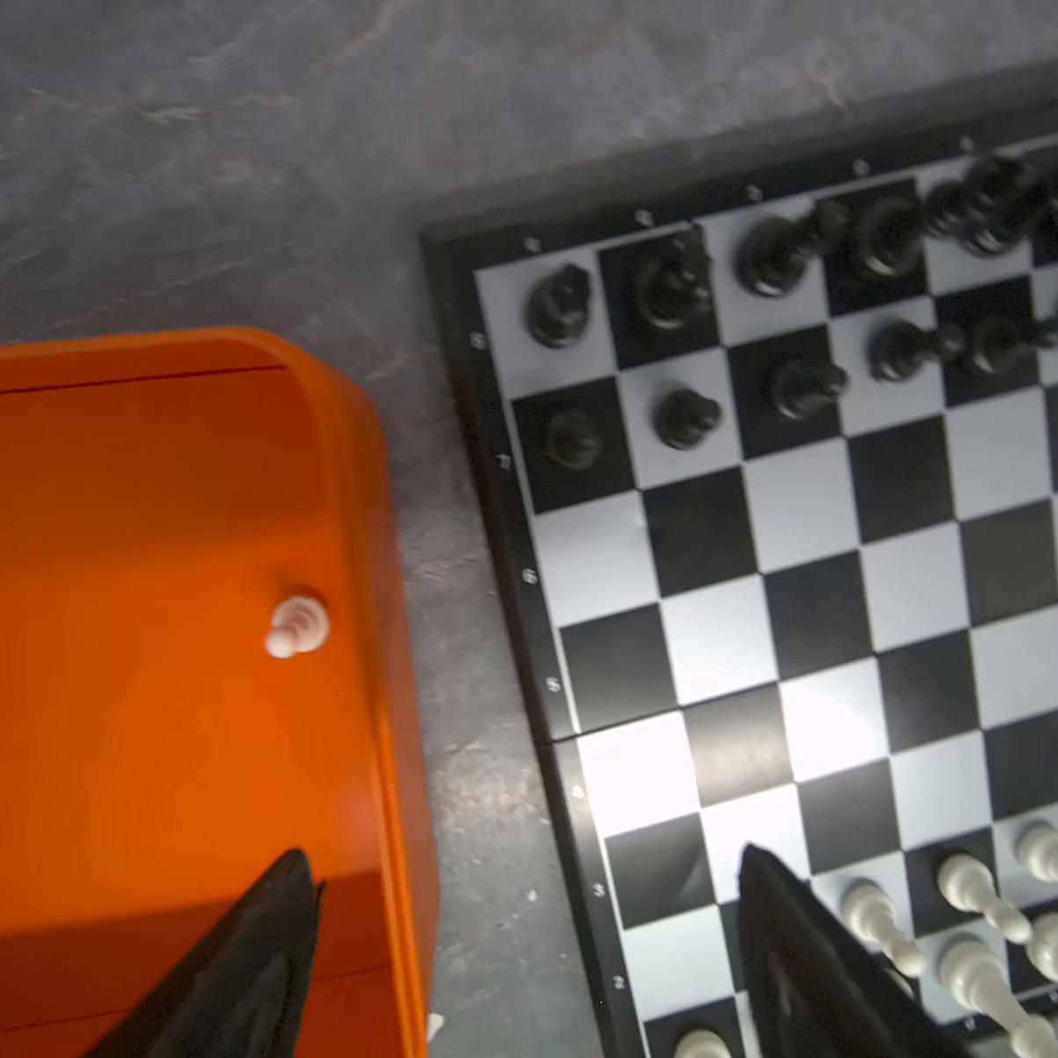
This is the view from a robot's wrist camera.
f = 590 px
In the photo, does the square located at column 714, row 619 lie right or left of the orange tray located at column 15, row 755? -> right
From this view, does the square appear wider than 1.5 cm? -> Yes
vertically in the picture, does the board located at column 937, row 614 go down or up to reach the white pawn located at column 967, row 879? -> down
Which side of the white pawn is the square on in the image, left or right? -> left
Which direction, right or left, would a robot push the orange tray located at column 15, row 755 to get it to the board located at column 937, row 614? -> right
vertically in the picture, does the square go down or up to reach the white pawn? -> down
